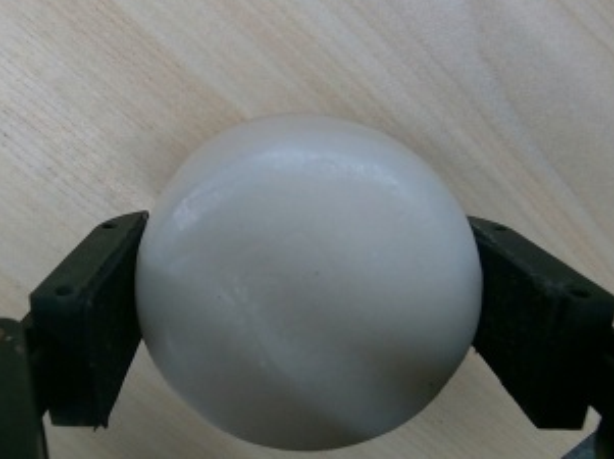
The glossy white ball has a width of 6.0 centimeters.
